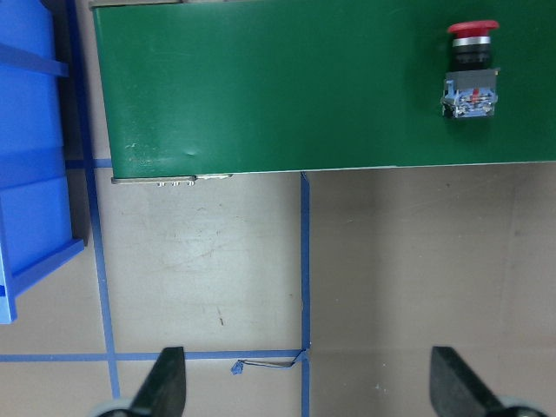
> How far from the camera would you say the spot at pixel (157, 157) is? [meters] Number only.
0.375
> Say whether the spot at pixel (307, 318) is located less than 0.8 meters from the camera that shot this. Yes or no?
yes
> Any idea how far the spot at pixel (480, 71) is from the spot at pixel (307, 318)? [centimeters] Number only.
32.0
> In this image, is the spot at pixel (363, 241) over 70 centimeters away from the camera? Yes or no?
no
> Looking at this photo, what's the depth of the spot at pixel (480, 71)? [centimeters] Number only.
34.3
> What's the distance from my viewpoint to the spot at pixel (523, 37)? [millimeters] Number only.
355
